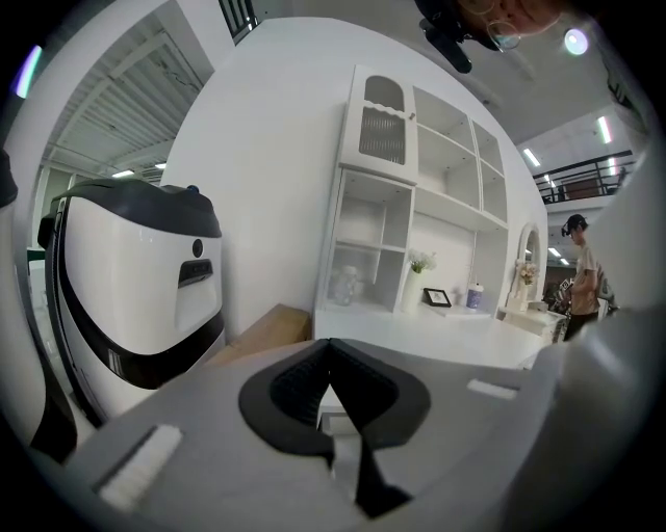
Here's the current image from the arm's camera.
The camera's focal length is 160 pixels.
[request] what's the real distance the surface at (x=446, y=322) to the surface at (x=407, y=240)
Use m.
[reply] 0.375 meters
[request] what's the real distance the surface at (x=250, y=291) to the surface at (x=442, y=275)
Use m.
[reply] 1.090 meters
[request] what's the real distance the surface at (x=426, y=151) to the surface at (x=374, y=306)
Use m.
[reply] 0.837 meters
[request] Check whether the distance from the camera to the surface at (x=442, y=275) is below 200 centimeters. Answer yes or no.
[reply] Yes
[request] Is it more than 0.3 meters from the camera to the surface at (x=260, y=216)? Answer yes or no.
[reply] Yes
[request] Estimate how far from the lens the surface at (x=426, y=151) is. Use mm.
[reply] 648 millimeters
